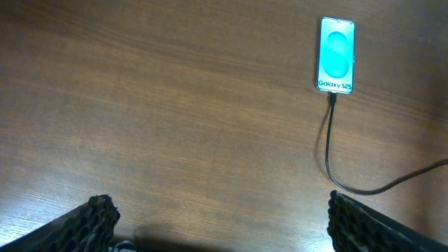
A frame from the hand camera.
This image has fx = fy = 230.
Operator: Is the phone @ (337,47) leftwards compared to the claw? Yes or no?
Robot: No.
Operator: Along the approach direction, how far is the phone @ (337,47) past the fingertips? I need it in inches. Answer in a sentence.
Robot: Projected onto the approach axis, the distance from the fingertips to the phone @ (337,47) comes to 15.2 in.
